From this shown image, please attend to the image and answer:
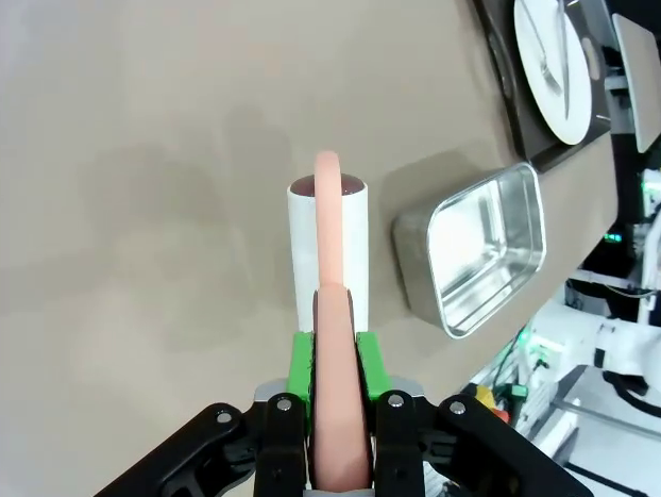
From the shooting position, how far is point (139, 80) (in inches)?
8.63

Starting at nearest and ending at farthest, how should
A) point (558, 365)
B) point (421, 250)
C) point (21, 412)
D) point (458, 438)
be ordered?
point (458, 438) < point (21, 412) < point (421, 250) < point (558, 365)

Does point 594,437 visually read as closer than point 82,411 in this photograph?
No

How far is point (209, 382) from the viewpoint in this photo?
0.876 feet

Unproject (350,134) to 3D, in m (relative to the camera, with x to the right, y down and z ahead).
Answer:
(0.016, -0.094, 0.310)

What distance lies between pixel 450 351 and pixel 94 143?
0.39 meters

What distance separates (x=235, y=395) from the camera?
0.28 m

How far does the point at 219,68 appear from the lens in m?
0.25

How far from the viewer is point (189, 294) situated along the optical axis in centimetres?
25.4

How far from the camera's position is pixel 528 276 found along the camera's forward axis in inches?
15.18

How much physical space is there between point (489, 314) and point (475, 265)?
0.08m

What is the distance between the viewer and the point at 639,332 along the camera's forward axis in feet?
1.96

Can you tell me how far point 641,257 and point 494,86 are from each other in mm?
1638

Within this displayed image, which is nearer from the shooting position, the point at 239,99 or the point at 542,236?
the point at 239,99

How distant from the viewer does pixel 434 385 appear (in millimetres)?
402

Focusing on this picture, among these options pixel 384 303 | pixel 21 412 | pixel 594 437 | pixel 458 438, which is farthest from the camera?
pixel 594 437

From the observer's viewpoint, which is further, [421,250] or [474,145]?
[474,145]

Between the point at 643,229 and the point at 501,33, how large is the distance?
5.419 feet

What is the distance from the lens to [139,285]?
0.23 meters

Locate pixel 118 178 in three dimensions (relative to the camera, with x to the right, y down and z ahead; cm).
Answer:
(-13.7, -4.6, 22.1)

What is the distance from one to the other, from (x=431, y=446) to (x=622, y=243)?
2.61 meters

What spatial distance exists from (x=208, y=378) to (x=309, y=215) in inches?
6.38

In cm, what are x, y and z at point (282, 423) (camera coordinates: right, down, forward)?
(-1.4, 4.9, 10.1)
